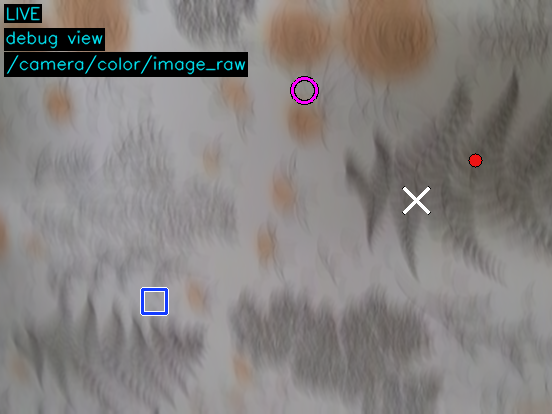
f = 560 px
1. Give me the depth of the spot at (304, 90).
25.8 centimetres
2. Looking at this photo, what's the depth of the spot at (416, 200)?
26.5 centimetres
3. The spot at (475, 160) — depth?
24.6 centimetres
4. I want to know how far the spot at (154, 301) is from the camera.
35.8 centimetres
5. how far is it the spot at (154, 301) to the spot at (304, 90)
17.4 centimetres
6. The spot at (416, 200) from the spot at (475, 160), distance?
3.5 centimetres
